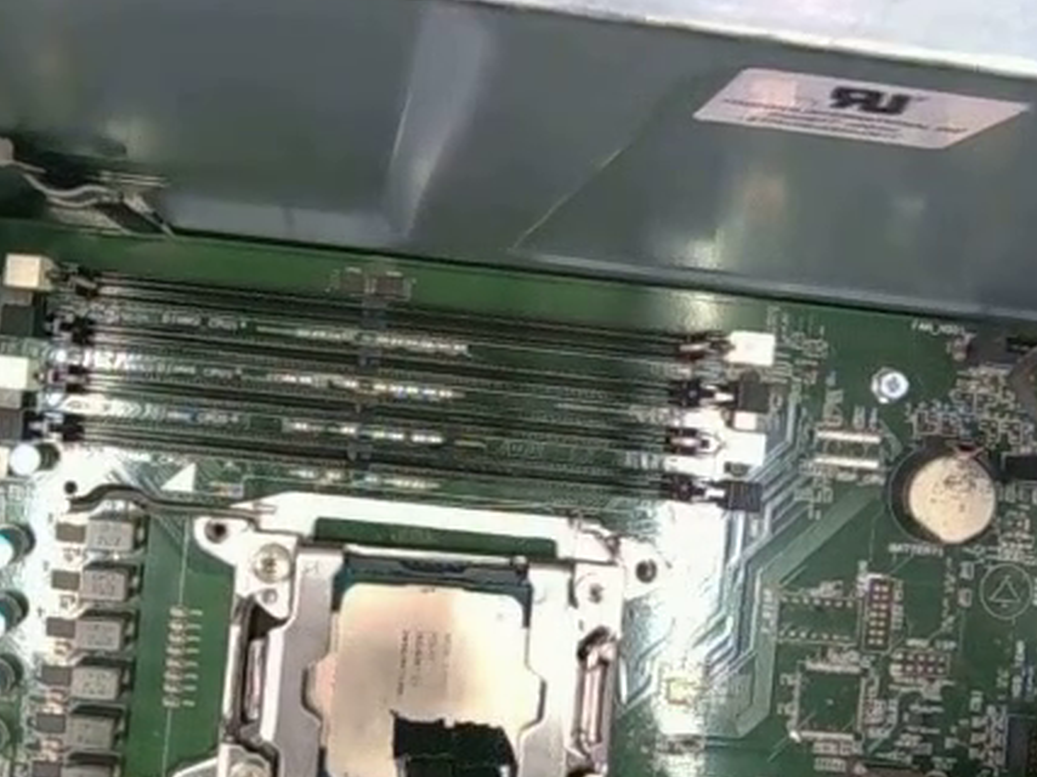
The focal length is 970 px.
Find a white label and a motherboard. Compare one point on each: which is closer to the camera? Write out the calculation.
White label: at (795, 103), depth: about 10.4 cm
Motherboard: at (127, 523), depth: about 20.2 cm
Depths: 10.4 < 20.2
Answer: white label
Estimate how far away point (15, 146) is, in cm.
16.9
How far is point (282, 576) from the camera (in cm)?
20.4
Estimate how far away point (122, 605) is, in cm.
20.7
